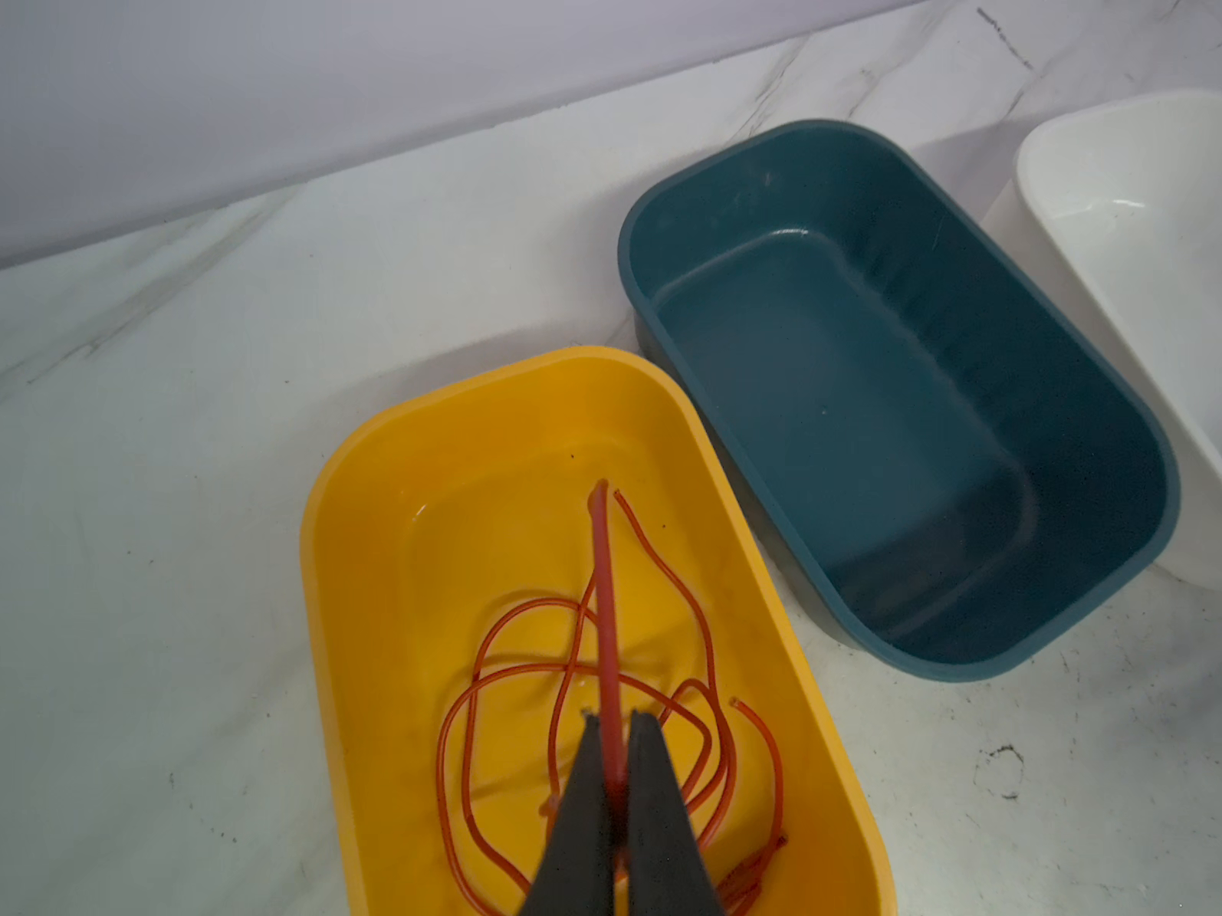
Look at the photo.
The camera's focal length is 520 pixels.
Question: Tell me the actual length of the teal bin at (947, 454).
(A) 14.6 centimeters
(B) 24.3 centimeters
(C) 40.6 centimeters
Answer: (B) 24.3 centimeters

Question: Which sits in front relative to the camera, the yellow oval plastic tub at (446, 528) or the white plastic tub at (1177, 218)?
(A) the yellow oval plastic tub
(B) the white plastic tub
Answer: (A) the yellow oval plastic tub

Question: How much distance separates the camera from the teal bin at (947, 454)?
(A) 48.1 centimeters
(B) 27.6 centimeters
Answer: (B) 27.6 centimeters

